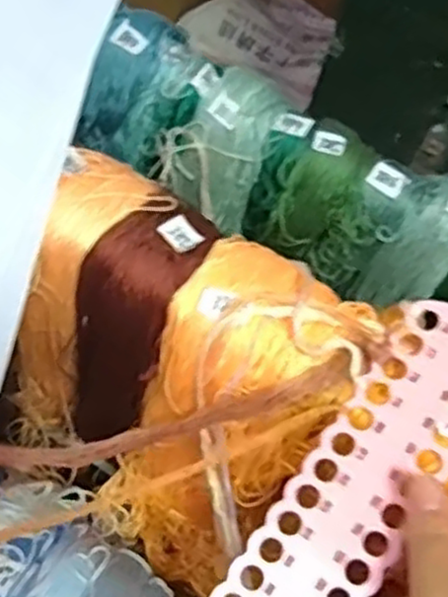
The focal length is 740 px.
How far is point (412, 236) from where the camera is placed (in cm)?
56.7

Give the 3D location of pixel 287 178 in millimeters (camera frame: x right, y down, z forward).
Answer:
(47, -92, 579)

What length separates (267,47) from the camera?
1.81 metres

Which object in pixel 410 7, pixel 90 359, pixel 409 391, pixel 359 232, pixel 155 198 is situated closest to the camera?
pixel 409 391

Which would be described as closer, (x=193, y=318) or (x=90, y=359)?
(x=193, y=318)

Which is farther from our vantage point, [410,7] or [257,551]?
[410,7]

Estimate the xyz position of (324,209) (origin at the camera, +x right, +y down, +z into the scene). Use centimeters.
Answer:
(7.4, -6.7, 58.1)

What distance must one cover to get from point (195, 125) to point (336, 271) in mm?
160

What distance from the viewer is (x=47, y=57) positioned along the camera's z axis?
1.422 feet

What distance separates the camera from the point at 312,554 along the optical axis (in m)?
0.36

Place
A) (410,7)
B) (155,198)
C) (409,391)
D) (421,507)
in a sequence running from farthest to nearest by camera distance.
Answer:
(410,7), (155,198), (409,391), (421,507)

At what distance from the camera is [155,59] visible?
23.43 inches

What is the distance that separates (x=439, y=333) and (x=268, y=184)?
0.23 metres

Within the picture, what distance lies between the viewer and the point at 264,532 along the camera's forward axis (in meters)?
0.36

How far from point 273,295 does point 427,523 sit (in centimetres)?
13.3

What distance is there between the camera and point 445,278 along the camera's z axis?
565mm

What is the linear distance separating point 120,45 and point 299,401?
0.34 meters

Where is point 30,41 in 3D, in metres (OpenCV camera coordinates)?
(-0.117, -0.154, 0.439)

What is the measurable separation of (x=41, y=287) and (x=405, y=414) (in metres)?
0.21

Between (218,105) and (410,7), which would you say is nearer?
(218,105)

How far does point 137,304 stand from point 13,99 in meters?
0.14

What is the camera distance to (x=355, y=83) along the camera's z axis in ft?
3.70

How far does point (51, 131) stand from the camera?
1.366ft
